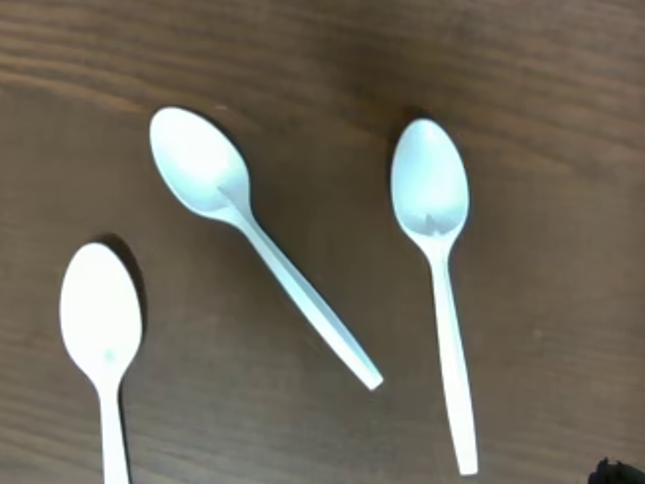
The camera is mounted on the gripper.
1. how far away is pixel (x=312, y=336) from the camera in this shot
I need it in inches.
12.1 inches.
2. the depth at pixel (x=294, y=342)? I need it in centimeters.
30.8 centimeters.
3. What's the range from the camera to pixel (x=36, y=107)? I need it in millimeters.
329 millimeters.
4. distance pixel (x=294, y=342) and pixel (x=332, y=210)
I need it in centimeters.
6.9 centimeters.
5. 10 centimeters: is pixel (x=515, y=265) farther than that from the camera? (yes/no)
Yes.
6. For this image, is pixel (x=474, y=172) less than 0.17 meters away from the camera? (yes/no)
No.
